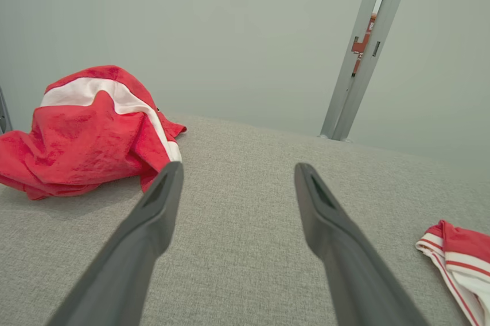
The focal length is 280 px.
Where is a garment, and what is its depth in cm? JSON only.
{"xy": [101, 138], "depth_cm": 24.7}
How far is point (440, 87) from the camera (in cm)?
68.2
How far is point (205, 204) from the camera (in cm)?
28.2
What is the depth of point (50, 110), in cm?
27.0
